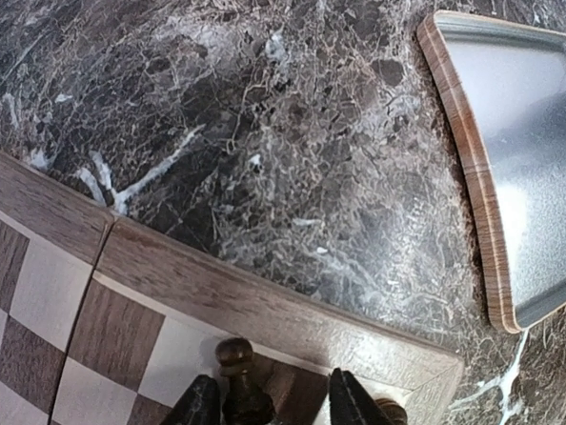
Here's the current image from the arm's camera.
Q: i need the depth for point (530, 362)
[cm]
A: 14.0
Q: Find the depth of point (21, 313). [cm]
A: 8.7
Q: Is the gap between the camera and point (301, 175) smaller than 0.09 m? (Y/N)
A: N
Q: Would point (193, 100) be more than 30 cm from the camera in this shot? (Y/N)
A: N
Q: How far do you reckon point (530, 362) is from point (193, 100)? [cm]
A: 22.8
